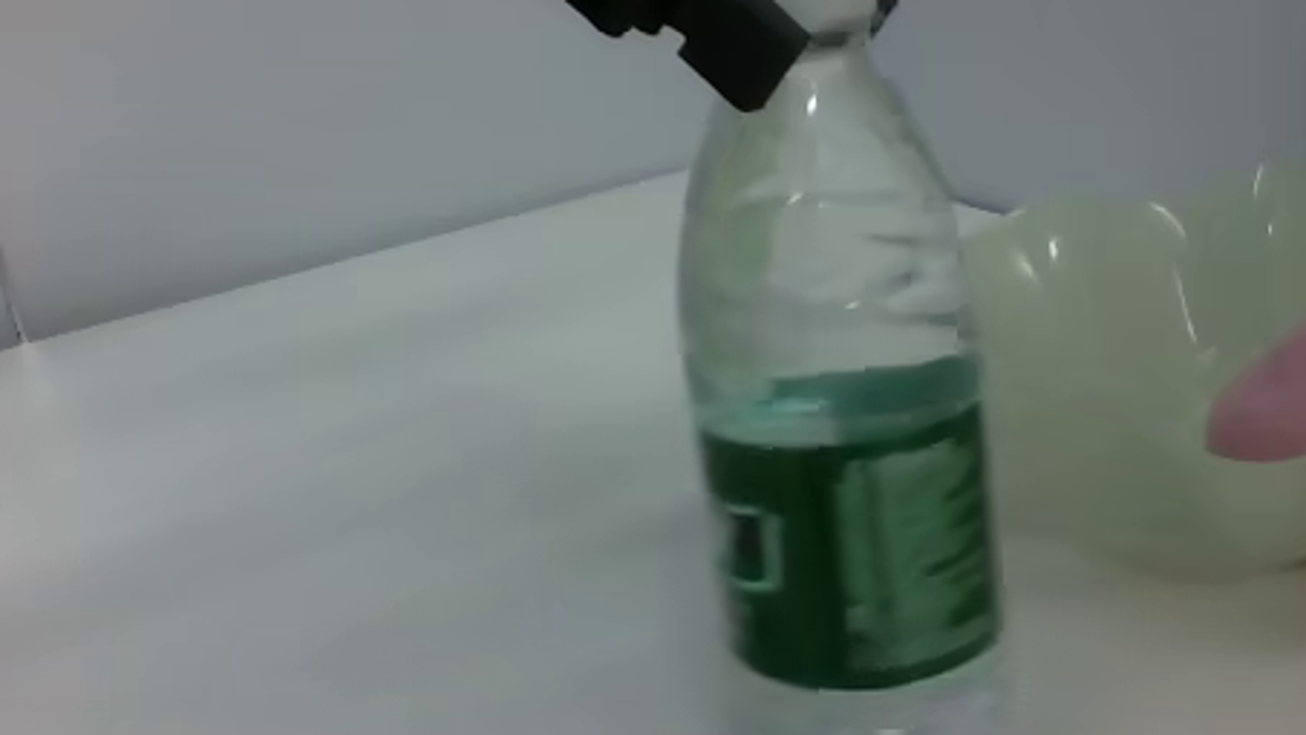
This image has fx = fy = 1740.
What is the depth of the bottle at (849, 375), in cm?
34.1
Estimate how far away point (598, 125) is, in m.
0.933
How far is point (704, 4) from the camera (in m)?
0.326
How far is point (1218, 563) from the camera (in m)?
0.441
